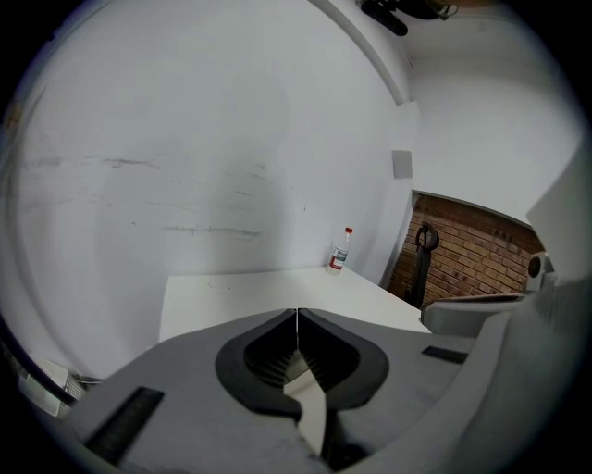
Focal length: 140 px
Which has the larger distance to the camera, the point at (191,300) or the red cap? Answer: red cap
